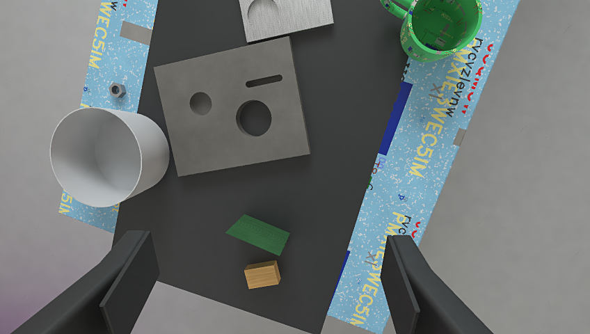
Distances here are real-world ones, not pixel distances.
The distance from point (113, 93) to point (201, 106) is 13 cm.
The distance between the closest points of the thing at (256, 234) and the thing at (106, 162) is 13 cm.
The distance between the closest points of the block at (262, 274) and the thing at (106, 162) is 18 cm.
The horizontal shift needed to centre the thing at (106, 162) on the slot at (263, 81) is 23 cm.
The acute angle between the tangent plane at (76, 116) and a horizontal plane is 87 deg.
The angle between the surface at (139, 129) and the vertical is 4 deg.
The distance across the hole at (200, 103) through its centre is 3 cm.
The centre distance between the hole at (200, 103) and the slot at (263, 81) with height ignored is 9 cm.
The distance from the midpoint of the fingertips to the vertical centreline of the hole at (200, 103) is 18 cm.
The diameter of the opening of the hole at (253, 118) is 5 cm.
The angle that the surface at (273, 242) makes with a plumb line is 0 deg.
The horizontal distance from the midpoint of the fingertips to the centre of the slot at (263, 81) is 13 cm.
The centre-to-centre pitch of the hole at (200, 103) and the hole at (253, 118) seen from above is 8 cm.
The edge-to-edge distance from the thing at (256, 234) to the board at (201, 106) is 7 cm.
